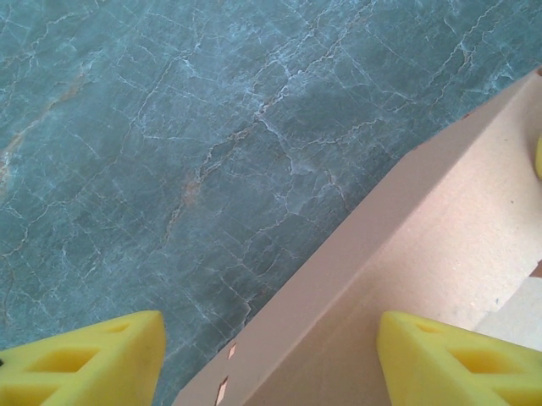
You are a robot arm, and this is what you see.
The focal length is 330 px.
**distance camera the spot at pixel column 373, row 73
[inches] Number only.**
8.3

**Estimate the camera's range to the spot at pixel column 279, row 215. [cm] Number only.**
19.7

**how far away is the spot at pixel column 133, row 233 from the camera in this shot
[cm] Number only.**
19.4

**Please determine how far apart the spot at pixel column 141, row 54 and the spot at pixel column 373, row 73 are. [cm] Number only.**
14.7

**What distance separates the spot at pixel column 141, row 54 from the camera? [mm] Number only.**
210

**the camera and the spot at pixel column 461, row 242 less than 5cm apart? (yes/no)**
no

